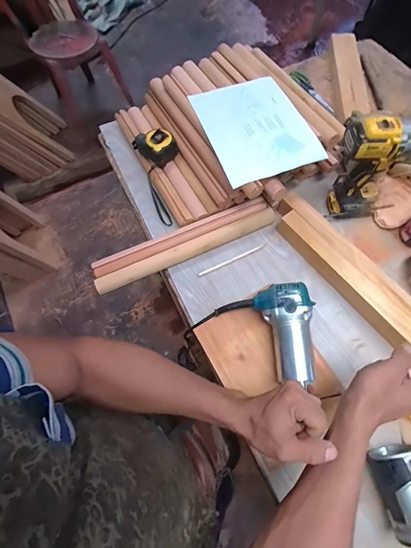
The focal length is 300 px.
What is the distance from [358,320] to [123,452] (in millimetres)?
468

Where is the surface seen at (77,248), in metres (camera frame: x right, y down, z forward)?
(-0.707, -0.151, 1.692)

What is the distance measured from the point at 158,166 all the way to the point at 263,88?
12.02 inches

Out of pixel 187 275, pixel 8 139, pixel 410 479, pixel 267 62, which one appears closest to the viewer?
pixel 410 479

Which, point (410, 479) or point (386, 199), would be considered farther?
point (386, 199)

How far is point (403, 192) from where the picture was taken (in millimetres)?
660

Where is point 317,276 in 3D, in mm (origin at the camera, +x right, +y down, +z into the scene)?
(239, 3, 613)

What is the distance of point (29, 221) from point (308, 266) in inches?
64.29

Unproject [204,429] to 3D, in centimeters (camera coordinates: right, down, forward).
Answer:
(0.2, 27.6, 56.3)

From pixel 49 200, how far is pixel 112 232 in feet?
1.68

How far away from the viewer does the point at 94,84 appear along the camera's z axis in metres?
2.04

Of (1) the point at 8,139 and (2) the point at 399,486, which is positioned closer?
(2) the point at 399,486

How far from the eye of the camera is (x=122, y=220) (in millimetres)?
1698

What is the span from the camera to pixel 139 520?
0.30m

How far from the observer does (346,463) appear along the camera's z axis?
32.9cm

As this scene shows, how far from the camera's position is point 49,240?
1.74 metres

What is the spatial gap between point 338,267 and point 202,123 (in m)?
0.42

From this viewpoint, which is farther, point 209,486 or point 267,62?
point 267,62

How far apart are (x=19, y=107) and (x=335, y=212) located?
200.5 cm

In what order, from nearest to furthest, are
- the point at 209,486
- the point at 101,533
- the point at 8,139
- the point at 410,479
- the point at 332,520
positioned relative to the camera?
the point at 101,533, the point at 332,520, the point at 410,479, the point at 209,486, the point at 8,139

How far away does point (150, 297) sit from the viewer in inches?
59.04

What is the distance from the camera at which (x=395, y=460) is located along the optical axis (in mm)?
432

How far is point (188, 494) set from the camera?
0.44 m
